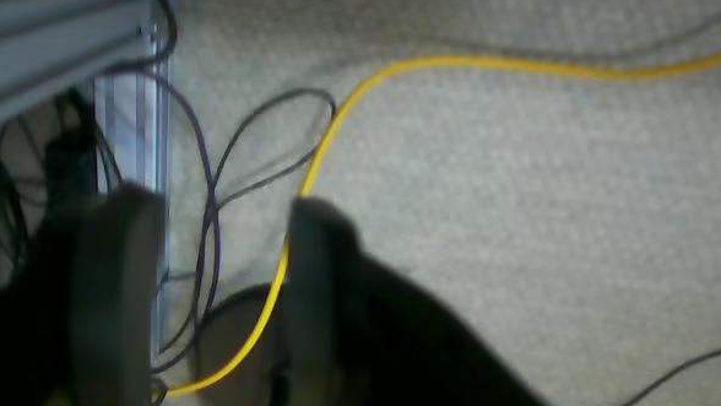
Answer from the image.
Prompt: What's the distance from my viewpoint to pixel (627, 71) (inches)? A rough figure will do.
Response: 20 in

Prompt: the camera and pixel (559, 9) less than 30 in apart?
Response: yes

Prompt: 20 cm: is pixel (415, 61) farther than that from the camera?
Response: yes

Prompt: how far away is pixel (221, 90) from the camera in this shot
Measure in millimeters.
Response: 519 mm

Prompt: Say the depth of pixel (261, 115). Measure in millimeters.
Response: 526 mm

